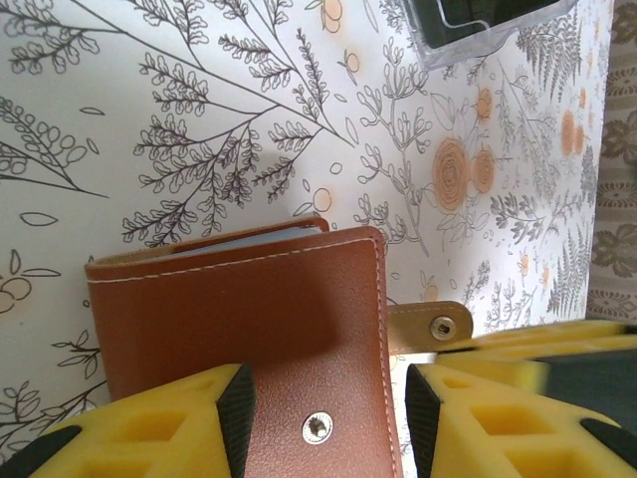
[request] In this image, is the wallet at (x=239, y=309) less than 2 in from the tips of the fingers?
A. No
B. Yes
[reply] B. Yes
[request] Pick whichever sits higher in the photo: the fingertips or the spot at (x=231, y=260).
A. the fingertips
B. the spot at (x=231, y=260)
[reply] B. the spot at (x=231, y=260)
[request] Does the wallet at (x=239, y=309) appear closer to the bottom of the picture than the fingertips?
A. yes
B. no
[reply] B. no
